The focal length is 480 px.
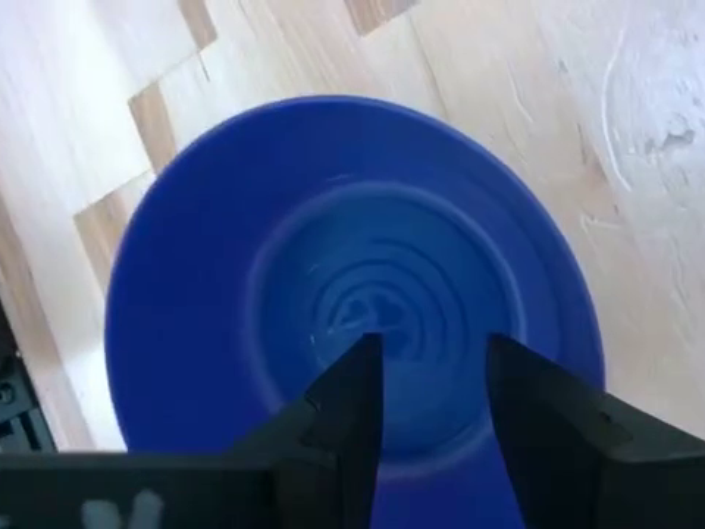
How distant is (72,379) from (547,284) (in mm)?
183

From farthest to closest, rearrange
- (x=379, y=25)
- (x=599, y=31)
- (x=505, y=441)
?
(x=379, y=25), (x=599, y=31), (x=505, y=441)

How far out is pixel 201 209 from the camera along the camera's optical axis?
13.5 cm

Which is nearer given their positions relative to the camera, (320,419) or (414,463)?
(320,419)

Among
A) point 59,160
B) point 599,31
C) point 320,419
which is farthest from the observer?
point 59,160

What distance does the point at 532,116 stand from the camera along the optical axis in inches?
4.94

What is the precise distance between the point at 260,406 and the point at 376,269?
6.0cm

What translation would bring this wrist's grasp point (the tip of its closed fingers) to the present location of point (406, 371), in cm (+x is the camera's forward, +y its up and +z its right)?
(3.8, -1.4, -0.2)

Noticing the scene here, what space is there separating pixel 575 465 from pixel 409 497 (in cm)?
9.3

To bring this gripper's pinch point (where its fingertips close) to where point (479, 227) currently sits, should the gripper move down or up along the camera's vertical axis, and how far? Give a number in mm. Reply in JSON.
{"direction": "up", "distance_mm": 29}

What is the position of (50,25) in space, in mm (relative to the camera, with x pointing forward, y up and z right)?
(187, 90, -113)

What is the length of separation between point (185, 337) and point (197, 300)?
0.012 m

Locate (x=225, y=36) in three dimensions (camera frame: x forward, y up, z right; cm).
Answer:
(15.9, 7.5, -4.1)

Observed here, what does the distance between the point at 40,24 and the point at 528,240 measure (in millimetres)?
197

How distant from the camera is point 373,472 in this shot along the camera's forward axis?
8.8cm

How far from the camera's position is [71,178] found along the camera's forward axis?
0.190m

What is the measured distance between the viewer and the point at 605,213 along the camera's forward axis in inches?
4.73

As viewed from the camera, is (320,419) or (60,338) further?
(60,338)

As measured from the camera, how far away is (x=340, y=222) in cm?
14.4

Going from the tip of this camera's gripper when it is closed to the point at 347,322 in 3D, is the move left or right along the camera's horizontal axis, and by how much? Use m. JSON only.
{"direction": "left", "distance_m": 0.020}

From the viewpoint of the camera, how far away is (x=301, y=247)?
14.9 cm

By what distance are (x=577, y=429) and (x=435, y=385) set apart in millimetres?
83

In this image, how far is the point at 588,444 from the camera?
0.059 meters

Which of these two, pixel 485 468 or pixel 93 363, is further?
pixel 93 363

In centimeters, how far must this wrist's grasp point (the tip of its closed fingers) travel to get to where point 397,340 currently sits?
3.8

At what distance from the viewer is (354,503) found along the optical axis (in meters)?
0.070

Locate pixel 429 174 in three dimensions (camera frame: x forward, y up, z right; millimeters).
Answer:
(127, 24, 21)
